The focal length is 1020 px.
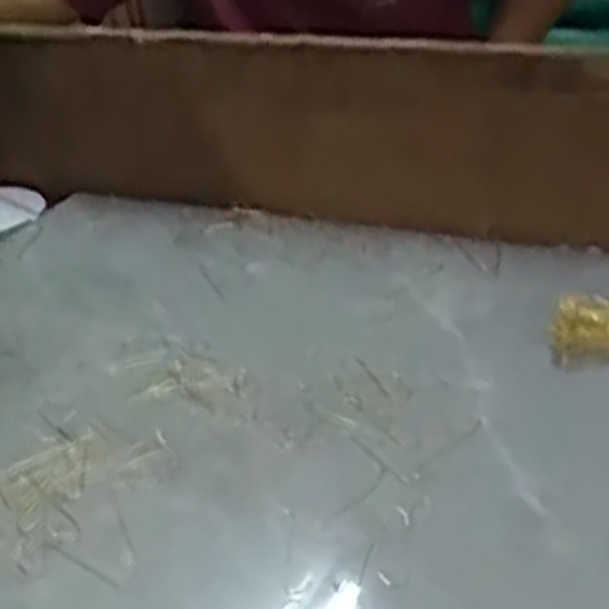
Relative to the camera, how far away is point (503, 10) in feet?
5.45

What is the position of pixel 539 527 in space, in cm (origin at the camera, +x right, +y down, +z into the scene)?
(11.8, 11.1, 50.4)

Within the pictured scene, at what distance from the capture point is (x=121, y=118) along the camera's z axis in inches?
38.80

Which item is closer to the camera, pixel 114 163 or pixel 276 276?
pixel 276 276

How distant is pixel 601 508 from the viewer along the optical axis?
0.51m

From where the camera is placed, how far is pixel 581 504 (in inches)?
20.24

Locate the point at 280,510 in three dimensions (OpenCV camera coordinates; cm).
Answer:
(-1.3, 10.9, 53.4)

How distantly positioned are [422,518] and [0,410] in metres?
0.30

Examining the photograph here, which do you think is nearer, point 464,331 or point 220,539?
point 220,539

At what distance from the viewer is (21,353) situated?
2.362 feet

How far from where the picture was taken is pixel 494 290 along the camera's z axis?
0.73 m

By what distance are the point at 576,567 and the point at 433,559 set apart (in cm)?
6.8

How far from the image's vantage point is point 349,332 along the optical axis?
2.319ft

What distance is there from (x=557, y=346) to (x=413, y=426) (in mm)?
125

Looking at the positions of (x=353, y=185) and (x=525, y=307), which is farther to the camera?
(x=353, y=185)

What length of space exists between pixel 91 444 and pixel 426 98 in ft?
1.20

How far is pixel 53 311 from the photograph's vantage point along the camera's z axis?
30.49 inches

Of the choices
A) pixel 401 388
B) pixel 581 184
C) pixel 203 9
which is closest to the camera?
pixel 401 388

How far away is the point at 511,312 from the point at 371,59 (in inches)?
8.58

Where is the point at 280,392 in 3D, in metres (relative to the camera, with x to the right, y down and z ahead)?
(-0.015, 0.056, 0.644)

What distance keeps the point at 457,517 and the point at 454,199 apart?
0.40m

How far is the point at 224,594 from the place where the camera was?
19.04 inches

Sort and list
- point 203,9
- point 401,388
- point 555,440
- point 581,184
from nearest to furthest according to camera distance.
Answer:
point 555,440 → point 401,388 → point 581,184 → point 203,9
